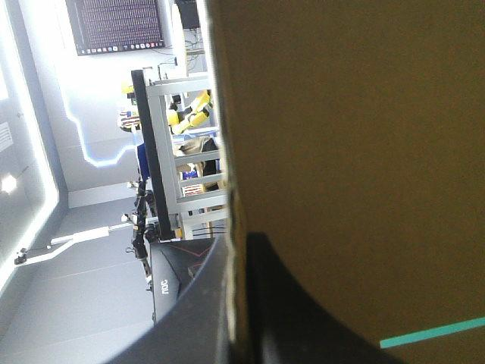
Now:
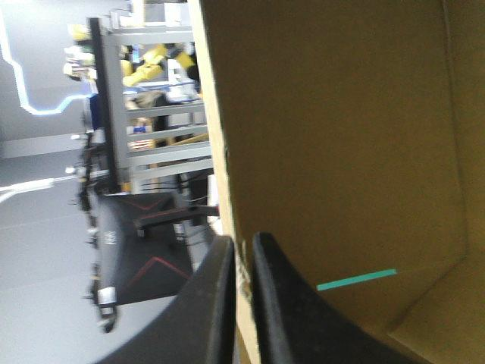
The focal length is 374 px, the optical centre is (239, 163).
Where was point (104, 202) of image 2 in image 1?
[157, 249]
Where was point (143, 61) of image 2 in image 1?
[188, 108]
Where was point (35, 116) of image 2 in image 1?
[95, 167]
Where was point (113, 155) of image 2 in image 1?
[163, 201]
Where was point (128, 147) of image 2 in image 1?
[178, 193]
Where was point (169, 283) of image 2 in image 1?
hidden
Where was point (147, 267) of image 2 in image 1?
hidden
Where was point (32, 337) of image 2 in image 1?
out of view
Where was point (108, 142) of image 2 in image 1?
[156, 190]
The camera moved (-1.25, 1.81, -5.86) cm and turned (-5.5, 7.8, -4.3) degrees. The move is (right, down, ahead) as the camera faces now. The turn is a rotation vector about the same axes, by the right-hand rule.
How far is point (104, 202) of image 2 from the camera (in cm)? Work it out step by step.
Same point in image 1: (157, 249)
Lens distortion: small
Corrected for the turn = (157, 249) rotated by (5.5, -7.8, 4.3) degrees = (98, 206)
Parallax in x = 98 − 104 = -6 px, too small to triangulate
Estimated depth ≈ 200.4 cm
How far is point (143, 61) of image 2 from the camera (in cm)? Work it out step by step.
Same point in image 1: (188, 108)
Lens distortion: small
Corrected for the turn = (188, 108) rotated by (5.5, -7.8, 4.3) degrees = (139, 63)
Parallax in x = 139 − 143 = -4 px, too small to triangulate
Estimated depth ≈ 465.0 cm
